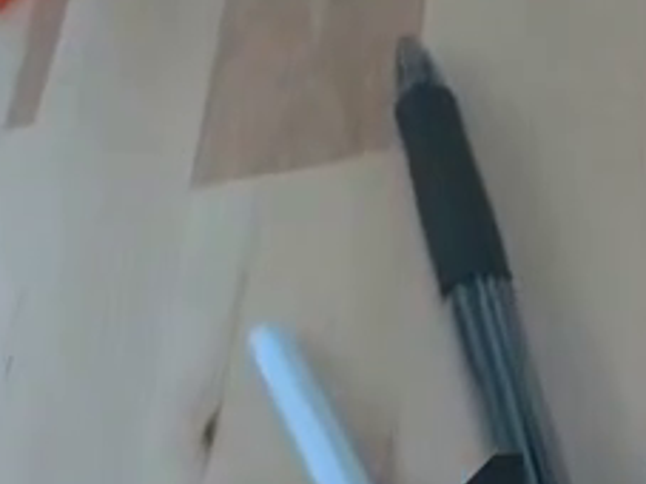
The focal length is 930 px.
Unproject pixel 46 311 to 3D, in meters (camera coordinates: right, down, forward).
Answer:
(-0.051, 0.014, 0.187)

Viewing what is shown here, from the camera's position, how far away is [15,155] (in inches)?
8.46

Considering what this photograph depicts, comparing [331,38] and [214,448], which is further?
[331,38]

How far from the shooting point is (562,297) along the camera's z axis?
136 millimetres

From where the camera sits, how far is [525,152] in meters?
0.153

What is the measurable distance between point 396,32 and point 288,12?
2.7 centimetres

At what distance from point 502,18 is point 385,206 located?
42mm

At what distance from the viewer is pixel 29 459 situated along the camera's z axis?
17.0cm

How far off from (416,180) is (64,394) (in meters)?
0.075

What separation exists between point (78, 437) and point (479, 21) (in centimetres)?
10.3

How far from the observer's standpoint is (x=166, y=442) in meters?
0.158

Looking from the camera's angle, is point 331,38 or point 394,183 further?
point 331,38

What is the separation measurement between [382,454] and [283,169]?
61mm

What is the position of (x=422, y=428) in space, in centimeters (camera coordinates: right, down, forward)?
(1.5, 2.8, 13.7)

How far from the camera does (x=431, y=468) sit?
13.3 cm

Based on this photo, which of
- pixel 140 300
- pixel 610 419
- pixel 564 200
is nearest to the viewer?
pixel 610 419

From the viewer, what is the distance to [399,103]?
16.2 cm

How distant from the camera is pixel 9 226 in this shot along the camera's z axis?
0.204 m

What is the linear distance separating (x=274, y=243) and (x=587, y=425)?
6.8cm

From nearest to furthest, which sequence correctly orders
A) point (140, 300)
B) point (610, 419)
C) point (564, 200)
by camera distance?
point (610, 419) → point (564, 200) → point (140, 300)

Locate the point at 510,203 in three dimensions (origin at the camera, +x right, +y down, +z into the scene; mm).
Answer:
(31, -6, 149)

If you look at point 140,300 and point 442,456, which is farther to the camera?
point 140,300

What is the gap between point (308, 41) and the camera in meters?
0.190
